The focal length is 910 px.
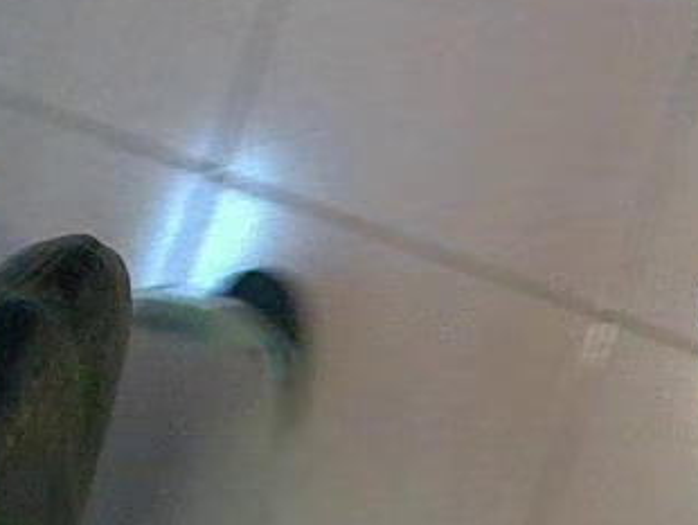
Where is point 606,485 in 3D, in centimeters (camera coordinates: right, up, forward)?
(17.7, -15.3, 62.7)

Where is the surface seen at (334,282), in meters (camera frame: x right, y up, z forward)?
(-0.010, -0.013, 0.621)

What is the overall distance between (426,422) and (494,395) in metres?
0.050

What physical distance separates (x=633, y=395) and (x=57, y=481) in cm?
59.3

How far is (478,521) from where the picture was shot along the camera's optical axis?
628 millimetres

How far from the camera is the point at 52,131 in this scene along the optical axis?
2.018 feet

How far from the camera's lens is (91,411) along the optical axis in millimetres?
89

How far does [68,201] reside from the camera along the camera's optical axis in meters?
0.617

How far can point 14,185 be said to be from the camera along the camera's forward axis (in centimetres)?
61.6

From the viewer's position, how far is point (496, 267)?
622 mm

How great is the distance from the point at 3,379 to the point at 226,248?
1.819 feet

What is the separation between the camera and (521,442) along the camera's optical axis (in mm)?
626

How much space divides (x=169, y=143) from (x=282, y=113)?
0.080 metres

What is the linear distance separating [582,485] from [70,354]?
596 mm

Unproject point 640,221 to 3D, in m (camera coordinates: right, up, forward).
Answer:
(0.201, 0.028, 0.621)

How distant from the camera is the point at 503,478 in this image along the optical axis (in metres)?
0.627

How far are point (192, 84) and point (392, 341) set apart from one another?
22.4 cm

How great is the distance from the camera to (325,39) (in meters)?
0.615
